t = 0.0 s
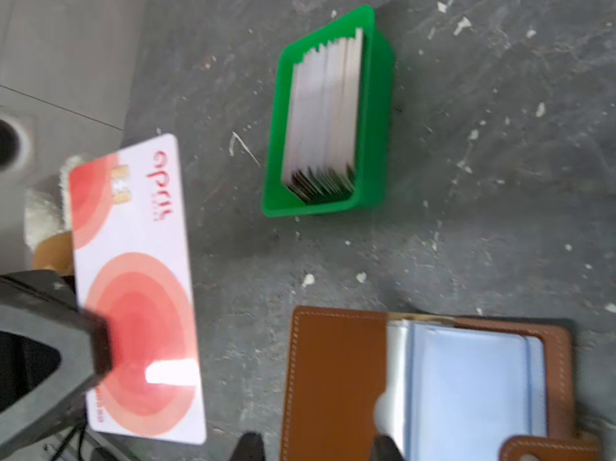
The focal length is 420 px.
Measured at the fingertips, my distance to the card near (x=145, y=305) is 7 centimeters.
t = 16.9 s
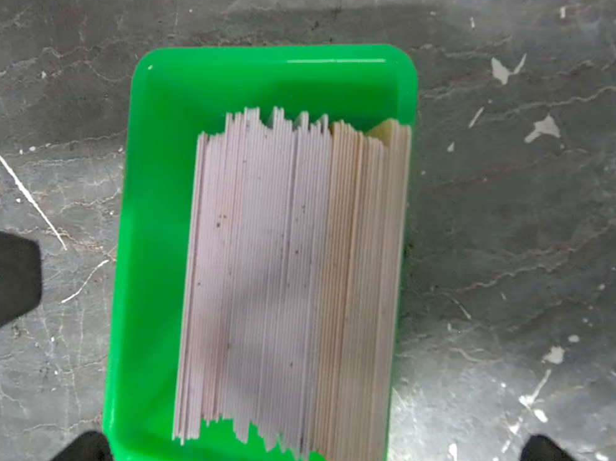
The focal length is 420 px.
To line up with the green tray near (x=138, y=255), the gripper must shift left.
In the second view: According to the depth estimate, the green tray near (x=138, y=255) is 14 centimeters from the camera.
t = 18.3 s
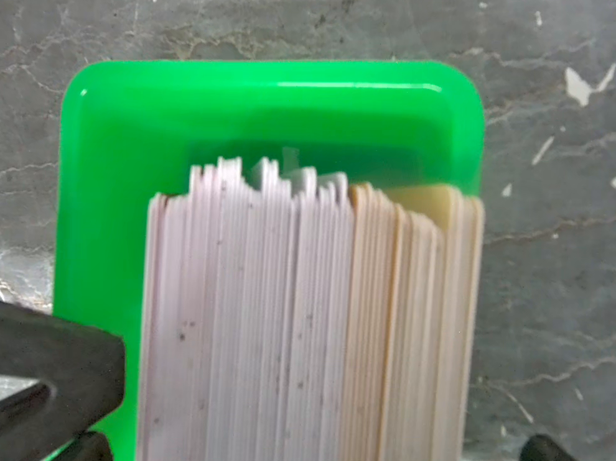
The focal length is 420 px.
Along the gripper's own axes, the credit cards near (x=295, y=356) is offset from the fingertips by 0 centimeters to the left, 3 centimeters up and 0 centimeters back.
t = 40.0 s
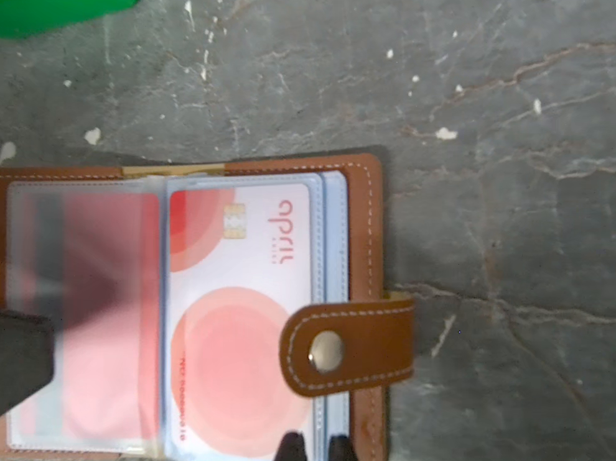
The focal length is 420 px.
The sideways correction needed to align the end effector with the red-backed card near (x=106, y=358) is 8 centimeters to the left.
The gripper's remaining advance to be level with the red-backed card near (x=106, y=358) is 6 centimeters.
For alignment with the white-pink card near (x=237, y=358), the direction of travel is left.
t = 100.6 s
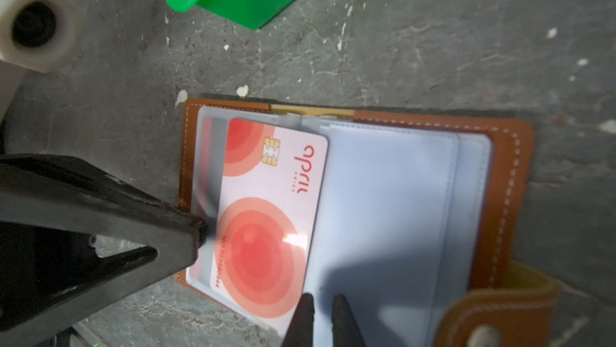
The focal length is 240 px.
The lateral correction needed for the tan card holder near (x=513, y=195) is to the right.
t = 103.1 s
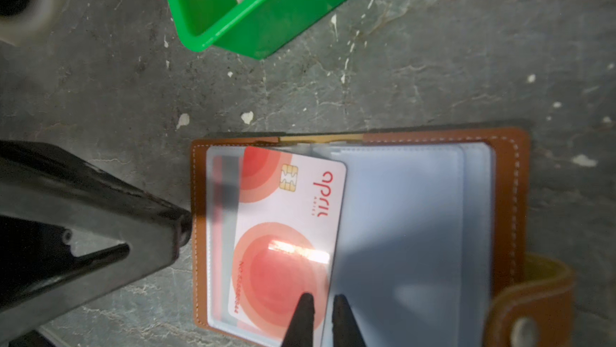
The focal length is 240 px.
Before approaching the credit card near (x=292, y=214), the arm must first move 1 centimeter to the left and 2 centimeters up.
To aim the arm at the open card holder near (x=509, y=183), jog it 7 centimeters to the right and 4 centimeters up.
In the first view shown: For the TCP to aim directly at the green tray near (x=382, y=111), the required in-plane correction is 5 centimeters to the right and 2 centimeters up.
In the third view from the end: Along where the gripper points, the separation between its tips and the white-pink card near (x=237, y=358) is 5 centimeters.
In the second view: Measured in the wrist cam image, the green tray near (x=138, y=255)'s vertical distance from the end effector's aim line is 1 centimeter up.
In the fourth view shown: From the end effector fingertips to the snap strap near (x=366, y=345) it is 3 centimeters.
